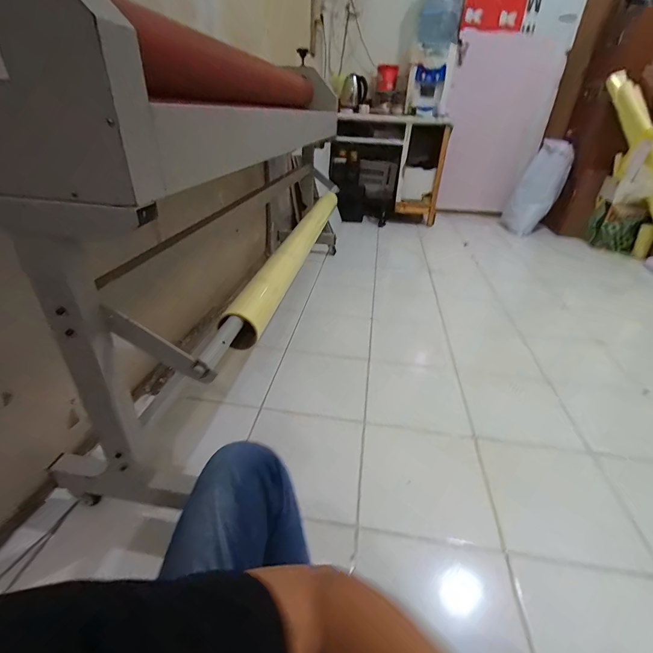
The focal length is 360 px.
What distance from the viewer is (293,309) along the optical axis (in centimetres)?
156.3

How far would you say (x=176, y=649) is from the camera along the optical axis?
0.953 feet

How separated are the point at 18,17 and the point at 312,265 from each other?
175.8cm

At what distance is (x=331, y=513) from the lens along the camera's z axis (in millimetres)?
763

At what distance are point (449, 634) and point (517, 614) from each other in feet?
0.41

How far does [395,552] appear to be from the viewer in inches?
28.99

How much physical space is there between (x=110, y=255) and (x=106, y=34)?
0.950ft

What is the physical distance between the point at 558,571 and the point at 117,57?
1.03m

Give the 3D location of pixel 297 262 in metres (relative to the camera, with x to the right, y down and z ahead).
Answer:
(-0.082, -0.183, 1.023)

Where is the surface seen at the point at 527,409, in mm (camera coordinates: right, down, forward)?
(635, 262, 1123)

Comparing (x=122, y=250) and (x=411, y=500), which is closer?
(x=122, y=250)

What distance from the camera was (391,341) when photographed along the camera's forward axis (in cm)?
139.2

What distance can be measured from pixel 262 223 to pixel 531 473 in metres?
1.65

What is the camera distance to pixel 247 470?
0.51 m

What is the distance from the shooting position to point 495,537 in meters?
0.76

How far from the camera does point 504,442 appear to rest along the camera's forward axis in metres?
1.05

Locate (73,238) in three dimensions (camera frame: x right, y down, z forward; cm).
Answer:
(-32.0, -11.1, 44.9)

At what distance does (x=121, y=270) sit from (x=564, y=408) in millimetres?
1296

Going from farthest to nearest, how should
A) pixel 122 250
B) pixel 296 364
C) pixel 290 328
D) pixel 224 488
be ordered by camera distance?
pixel 290 328 → pixel 296 364 → pixel 122 250 → pixel 224 488

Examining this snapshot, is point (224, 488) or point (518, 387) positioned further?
point (518, 387)

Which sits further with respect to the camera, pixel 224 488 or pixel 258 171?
pixel 258 171

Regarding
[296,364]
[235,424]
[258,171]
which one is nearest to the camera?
[235,424]

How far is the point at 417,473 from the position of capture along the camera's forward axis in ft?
2.91
